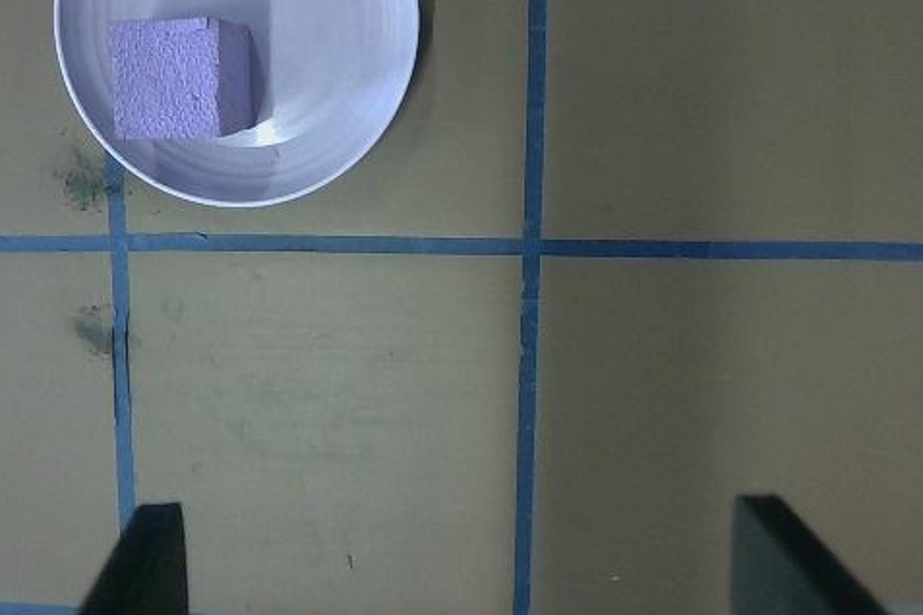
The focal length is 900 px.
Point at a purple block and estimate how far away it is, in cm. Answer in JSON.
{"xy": [182, 80], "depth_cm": 44.5}
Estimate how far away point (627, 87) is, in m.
0.491
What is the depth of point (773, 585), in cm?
13.0
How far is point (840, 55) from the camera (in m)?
0.479
